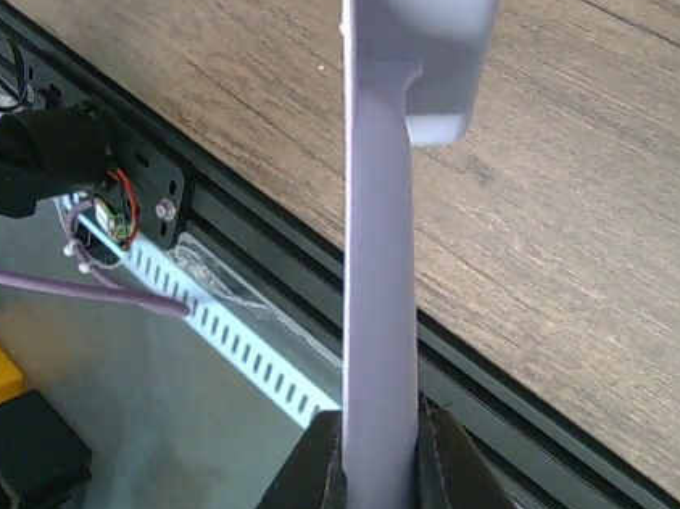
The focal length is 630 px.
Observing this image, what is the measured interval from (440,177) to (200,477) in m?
0.348

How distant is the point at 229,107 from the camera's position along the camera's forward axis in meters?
0.398

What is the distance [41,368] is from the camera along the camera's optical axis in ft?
2.148

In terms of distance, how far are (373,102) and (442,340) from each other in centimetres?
27.2

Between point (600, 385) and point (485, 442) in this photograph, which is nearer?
point (600, 385)

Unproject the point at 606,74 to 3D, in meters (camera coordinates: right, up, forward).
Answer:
(0.114, 0.077, 0.258)

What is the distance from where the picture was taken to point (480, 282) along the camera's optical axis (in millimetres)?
324

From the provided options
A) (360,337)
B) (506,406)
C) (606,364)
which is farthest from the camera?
(506,406)

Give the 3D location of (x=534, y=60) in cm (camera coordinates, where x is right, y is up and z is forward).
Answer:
(8.8, 8.8, 27.5)

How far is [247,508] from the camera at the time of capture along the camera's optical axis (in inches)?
19.79

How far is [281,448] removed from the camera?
1.498ft

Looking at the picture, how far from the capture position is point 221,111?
403 mm

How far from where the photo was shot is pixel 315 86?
35.3 centimetres

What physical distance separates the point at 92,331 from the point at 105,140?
7.76 inches

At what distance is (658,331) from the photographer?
10.85 inches

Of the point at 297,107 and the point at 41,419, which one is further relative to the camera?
the point at 41,419

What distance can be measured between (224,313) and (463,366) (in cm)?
18.5

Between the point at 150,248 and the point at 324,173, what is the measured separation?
0.184 m

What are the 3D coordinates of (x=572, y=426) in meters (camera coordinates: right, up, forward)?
(0.118, -0.086, 0.316)

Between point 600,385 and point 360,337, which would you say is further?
point 600,385

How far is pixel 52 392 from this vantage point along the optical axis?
654 millimetres

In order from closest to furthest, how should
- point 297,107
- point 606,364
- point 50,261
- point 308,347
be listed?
point 606,364 → point 297,107 → point 308,347 → point 50,261

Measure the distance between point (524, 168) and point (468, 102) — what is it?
0.194 metres
